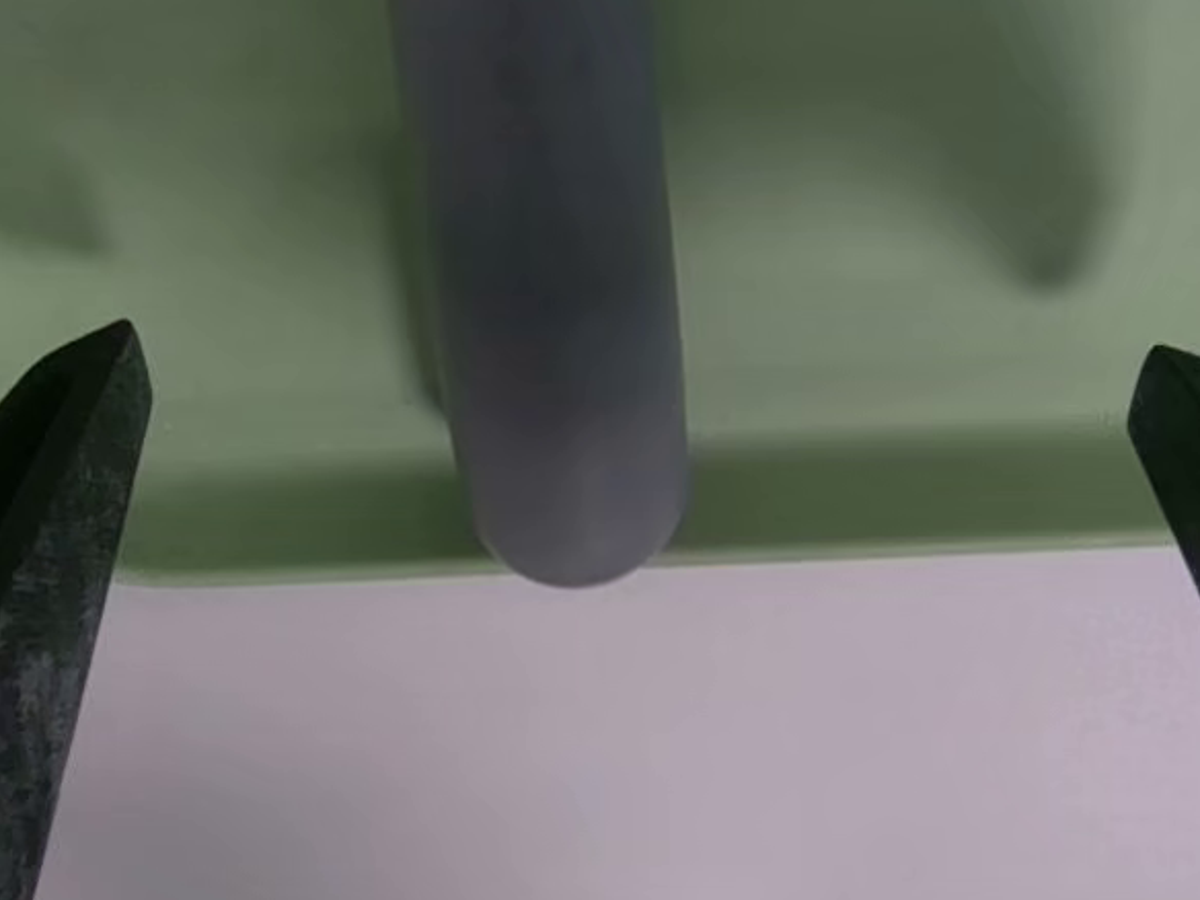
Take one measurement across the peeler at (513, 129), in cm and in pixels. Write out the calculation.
Real span ≈ 2.1 cm
Edges: (411, 140), (661, 114)
Span in pixels = √((661 − 411)² + (140 − 114)²) = 251 px
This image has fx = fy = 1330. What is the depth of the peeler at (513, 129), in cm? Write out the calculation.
Distance from the camera = focal length × real span / span in pixels = 1330 × 2.1 / 251 = 11.1 cm
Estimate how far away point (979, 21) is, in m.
0.115
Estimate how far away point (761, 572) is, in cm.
17.1
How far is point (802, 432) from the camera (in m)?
0.149
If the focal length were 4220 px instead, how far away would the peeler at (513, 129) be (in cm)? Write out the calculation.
Distance from the camera = focal length × real span / span in pixels = 4220 × 2.1 / 251 = 35.3 cm
